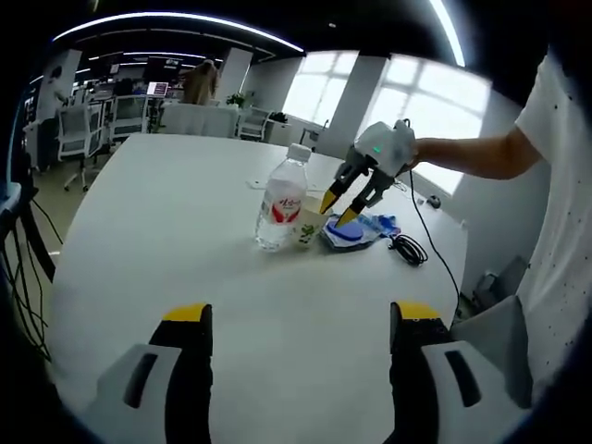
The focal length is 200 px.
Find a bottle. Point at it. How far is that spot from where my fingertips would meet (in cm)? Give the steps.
Where the fingertips would meet: pixel (297, 295), depth ≈ 12.4 cm
Bottle: pixel (287, 184), depth ≈ 26.7 cm
Ahead = object depth - fingertip depth = 26.7 - 12.4 = 14.3 cm
Right of the fingertips ≈ -1.7 cm
Down from the fingertips ≈ -10.0 cm
Total distance = √(ahead² + right² + down²) = √(14.3² + (-1.7)² + (-10.0)²) = 17.5 cm
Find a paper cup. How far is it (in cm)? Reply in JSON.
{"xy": [309, 224], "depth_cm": 33.3}
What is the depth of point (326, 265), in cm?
34.4
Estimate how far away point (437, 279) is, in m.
0.43
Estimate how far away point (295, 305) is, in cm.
24.7
